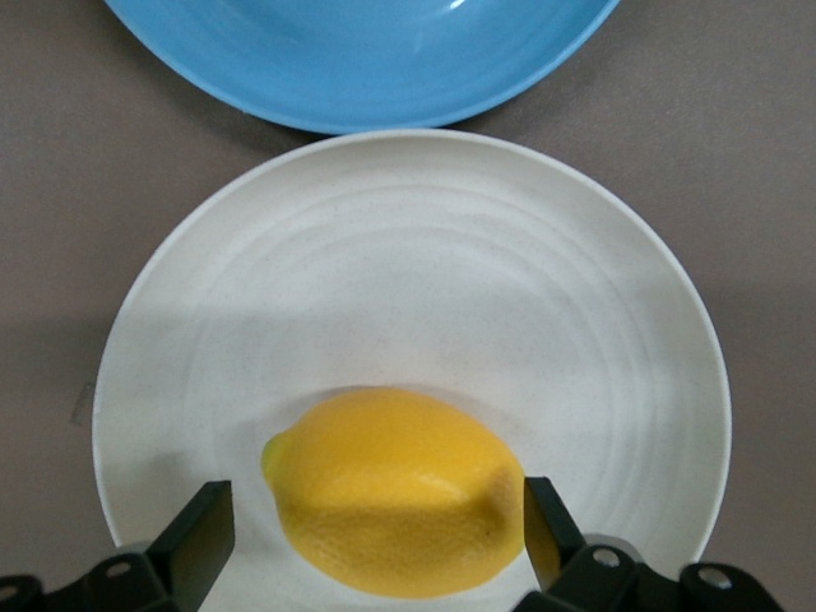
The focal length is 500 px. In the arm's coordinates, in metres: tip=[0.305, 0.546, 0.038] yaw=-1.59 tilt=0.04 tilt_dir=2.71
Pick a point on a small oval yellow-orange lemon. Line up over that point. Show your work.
Small oval yellow-orange lemon: at (395, 491)
Spot straight below the gripper: (378, 487)
Offset right in the picture ≈ 0.007 m
Offset up in the picture ≈ 0.011 m
Picture right, in the arm's axes = (cos(yaw), sin(yaw)) = (cos(-1.59), sin(-1.59)) = (-0.019, -1.000)
Picture up, in the arm's axes = (-sin(yaw), cos(yaw)) = (1.000, -0.019)
Move = offset right × picture right + offset up × picture up = 0.007 × (-0.019, -1.000) + 0.011 × (1.000, -0.019) = (0.011, -0.007) m
New position = tip + move = (0.305, 0.546) + (0.011, -0.007) = (0.316, 0.539) m
Distance to move = √(0.011² + (-0.007)²) = 0.013 m
Lined up already (within 0.02 m)? 0.013 < 0.02, so yes
